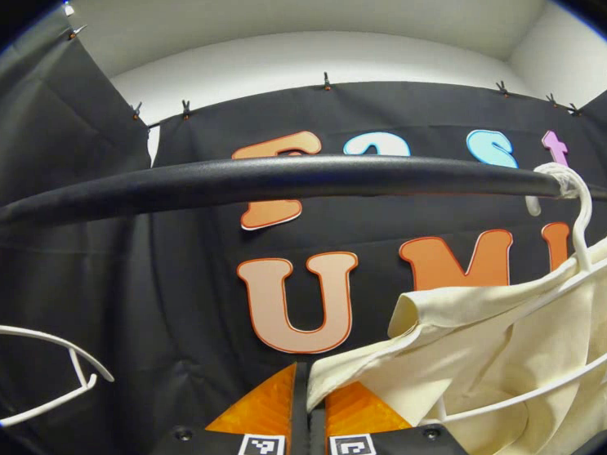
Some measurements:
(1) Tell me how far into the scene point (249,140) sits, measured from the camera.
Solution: 0.819 meters
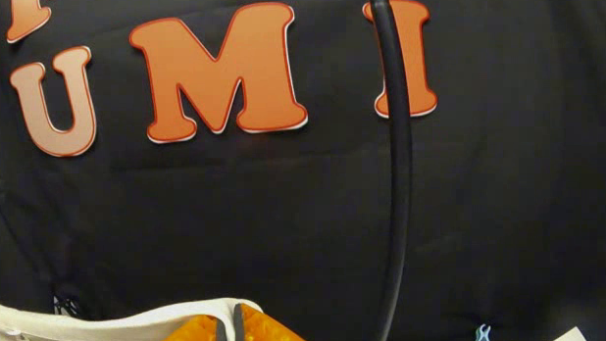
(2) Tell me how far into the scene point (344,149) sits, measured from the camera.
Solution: 0.744 meters
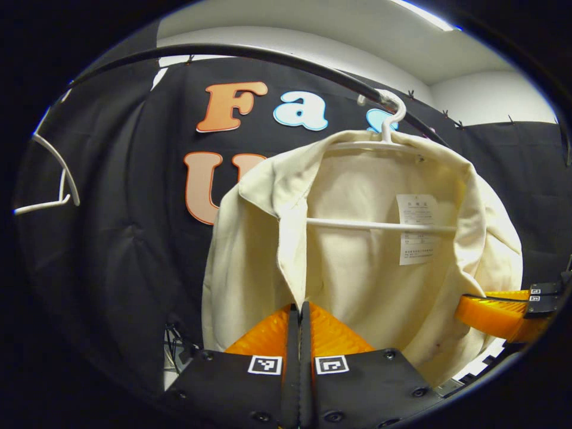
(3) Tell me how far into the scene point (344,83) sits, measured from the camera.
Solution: 0.150 meters
